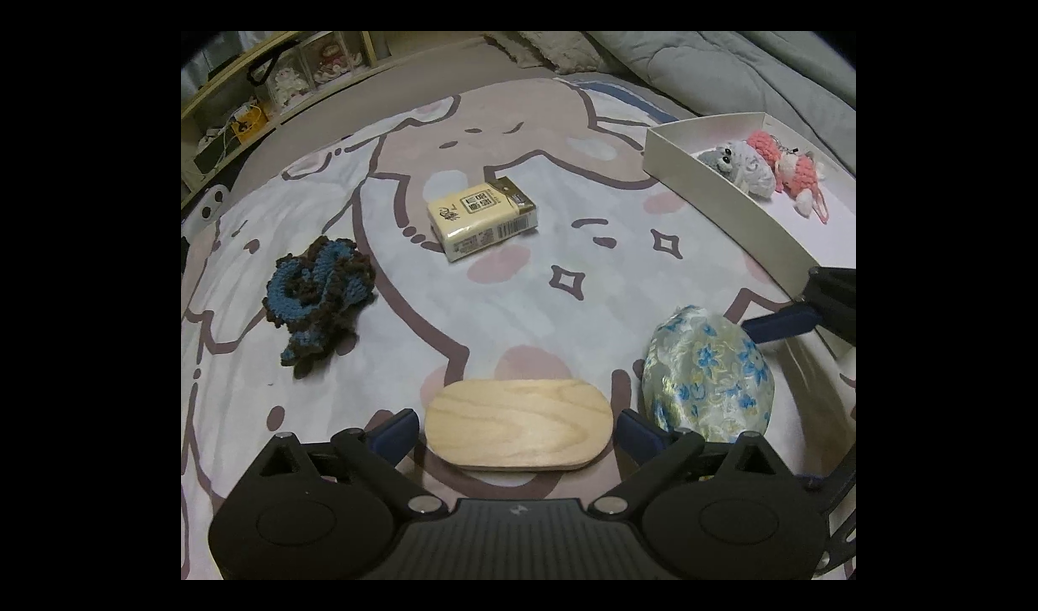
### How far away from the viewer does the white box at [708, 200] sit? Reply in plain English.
It's about 8.8 in away.

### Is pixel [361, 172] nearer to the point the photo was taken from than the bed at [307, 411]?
No

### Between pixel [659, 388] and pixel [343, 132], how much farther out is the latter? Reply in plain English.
Estimated 11.1 in.

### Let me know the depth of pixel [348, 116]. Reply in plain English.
18.2 in, roughly.

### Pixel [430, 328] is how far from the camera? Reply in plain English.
7.9 in.

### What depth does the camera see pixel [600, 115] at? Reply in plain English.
Depth: 13.0 in.

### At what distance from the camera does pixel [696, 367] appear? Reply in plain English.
Somewhere near 5.1 in.

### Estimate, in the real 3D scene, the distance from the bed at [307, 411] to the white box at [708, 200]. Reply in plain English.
Straight line: 14.2 in.

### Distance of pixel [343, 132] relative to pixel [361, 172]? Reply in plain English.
approx 9.2 in

